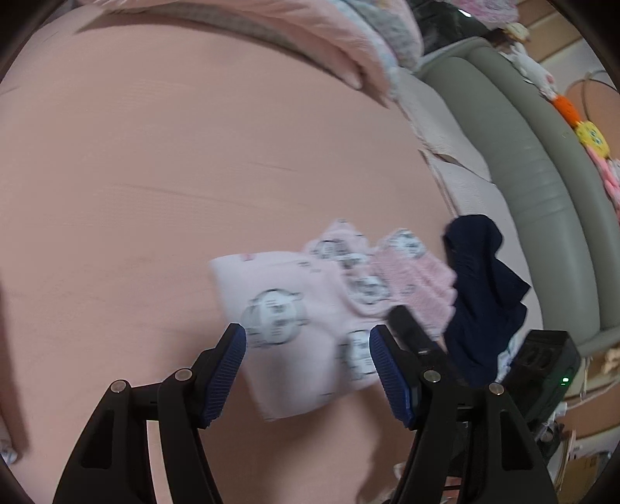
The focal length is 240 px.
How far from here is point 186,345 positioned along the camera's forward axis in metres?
0.159

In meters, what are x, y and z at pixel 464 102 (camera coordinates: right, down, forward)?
(0.746, -0.765, 0.751)

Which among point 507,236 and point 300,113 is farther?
point 507,236

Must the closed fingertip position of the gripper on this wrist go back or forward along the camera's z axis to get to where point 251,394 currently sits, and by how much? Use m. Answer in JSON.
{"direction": "forward", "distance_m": 0.039}

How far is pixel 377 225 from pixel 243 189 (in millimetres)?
185

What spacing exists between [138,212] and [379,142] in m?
0.436

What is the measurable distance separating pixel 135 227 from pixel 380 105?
2.105 ft

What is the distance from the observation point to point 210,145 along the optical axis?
225 mm

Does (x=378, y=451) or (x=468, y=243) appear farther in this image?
(x=468, y=243)

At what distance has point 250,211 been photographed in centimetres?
22.5

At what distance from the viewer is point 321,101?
1.220ft

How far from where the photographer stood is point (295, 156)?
283 mm

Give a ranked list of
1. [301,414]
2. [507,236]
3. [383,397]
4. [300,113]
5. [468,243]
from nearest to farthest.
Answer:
[301,414], [383,397], [300,113], [468,243], [507,236]

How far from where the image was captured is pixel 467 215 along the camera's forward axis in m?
0.459

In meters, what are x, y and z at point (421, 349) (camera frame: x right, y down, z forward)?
(0.068, 0.052, 0.123)

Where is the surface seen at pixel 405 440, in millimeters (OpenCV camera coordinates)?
(124, 226, 220)

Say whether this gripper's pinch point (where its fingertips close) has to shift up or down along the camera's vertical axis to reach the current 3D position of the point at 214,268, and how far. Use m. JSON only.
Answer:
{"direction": "up", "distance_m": 0.029}

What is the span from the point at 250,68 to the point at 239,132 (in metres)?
0.200

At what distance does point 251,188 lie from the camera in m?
0.234

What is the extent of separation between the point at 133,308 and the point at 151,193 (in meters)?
0.104

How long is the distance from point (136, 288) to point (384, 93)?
0.685 meters

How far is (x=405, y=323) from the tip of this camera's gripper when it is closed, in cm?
6.4

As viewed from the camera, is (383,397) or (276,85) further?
(276,85)

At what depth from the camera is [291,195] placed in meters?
0.257

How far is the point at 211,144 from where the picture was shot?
0.744 ft

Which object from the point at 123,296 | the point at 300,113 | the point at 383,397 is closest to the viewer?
the point at 123,296

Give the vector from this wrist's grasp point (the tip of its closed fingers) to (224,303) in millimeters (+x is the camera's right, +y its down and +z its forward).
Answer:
(-65, -2, 47)
